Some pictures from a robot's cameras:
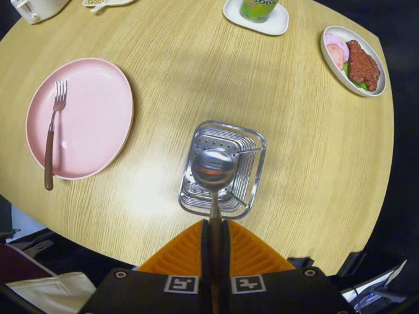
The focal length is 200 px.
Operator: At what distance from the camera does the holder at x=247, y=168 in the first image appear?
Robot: 28.3 centimetres.
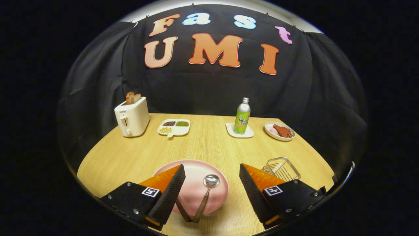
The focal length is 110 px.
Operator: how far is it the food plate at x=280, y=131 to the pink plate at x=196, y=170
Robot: 47.9 centimetres.
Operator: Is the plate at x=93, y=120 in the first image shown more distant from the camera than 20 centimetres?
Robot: Yes.
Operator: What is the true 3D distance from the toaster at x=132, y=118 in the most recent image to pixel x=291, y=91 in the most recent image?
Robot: 108.1 centimetres.
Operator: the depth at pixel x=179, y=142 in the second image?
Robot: 40.7 centimetres.
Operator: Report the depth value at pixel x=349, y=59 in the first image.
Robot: 30.1 centimetres.
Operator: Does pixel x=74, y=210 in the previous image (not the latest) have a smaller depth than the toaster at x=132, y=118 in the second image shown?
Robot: Yes.
